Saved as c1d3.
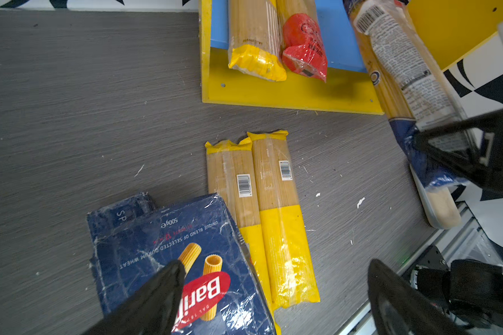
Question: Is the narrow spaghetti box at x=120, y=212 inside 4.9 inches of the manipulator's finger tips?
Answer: no

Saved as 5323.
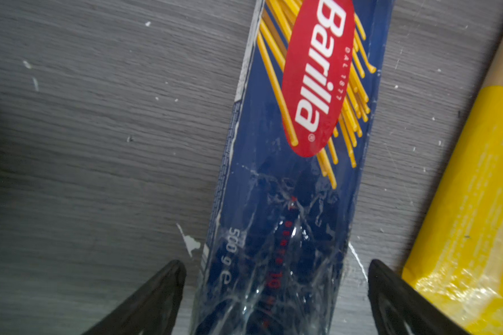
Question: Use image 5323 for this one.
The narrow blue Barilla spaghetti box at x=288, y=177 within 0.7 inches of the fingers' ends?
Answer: no

